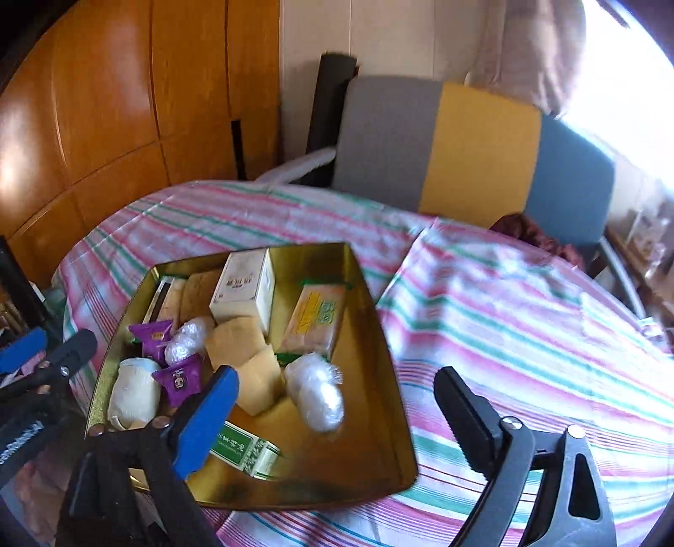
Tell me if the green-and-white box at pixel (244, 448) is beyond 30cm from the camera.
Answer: no
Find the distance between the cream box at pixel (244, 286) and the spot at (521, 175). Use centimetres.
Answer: Approximately 92.8cm.
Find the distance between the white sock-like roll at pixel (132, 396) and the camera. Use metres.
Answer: Its depth is about 0.167m.
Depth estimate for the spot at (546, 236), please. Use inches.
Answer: It's about 20.2in away.
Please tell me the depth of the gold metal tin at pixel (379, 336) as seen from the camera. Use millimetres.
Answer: Approximately 222mm.
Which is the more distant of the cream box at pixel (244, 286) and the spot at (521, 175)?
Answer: The spot at (521, 175) is further away.
